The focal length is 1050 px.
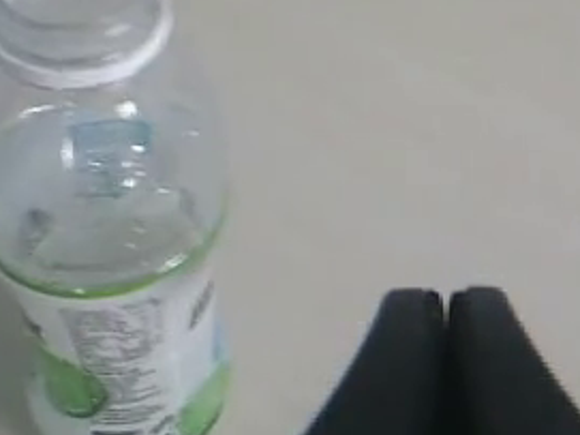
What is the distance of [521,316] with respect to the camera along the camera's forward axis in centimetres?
45.7

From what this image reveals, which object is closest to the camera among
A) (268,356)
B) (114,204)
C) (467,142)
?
(114,204)

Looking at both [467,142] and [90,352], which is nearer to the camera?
[90,352]

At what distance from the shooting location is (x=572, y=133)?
51.5 centimetres

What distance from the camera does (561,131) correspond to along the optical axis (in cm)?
51.6

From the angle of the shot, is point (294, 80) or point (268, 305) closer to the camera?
point (268, 305)

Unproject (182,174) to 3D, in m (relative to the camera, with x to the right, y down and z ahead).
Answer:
(-0.029, -0.012, 0.292)

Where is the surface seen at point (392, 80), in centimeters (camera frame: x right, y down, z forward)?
(5.1, -6.8, 52.8)

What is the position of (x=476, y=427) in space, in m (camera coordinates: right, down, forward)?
(0.015, 0.017, 0.089)

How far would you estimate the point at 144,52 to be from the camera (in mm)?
247

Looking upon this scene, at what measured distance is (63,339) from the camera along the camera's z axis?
32.4cm

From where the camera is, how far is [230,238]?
0.47m

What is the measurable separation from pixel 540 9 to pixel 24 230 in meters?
0.36

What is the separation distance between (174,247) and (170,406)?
0.309ft

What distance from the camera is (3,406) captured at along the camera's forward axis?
1.412 ft

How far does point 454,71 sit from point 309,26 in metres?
0.08

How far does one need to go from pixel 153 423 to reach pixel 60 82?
6.41 inches

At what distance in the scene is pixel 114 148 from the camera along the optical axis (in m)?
0.27

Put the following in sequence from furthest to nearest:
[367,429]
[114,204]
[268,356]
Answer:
[268,356], [114,204], [367,429]

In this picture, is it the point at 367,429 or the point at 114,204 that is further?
the point at 114,204

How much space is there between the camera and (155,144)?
0.28 metres

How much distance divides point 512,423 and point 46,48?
0.592 ft
